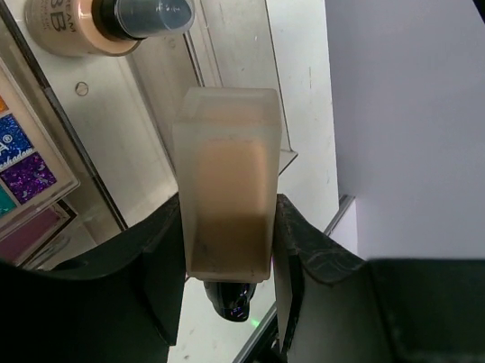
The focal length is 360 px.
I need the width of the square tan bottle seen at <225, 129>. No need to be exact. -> 30 mm
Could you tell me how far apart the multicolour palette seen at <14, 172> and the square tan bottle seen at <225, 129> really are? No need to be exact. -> 103 mm
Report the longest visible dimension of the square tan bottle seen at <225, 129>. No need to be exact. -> 68 mm
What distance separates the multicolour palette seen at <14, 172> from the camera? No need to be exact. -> 147 mm
